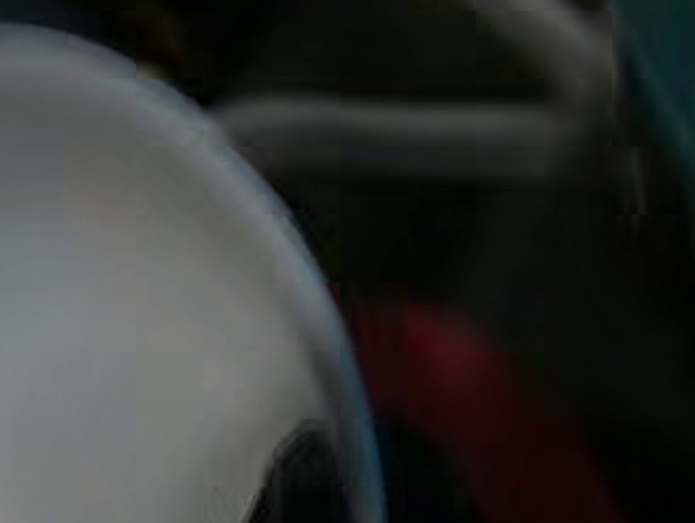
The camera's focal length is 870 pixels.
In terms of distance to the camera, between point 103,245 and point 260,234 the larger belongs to point 103,245.
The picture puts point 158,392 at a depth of 130 mm.
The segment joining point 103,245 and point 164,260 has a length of 13 mm.
